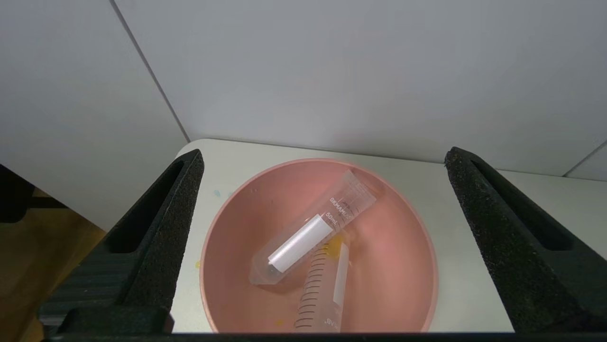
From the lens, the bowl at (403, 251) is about 219 millimeters away.
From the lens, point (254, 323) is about 217 millimeters away.
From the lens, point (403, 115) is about 272 millimeters away.
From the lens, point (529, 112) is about 244 millimeters away.
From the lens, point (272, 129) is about 323 millimeters away.
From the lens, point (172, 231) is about 91 millimeters away.
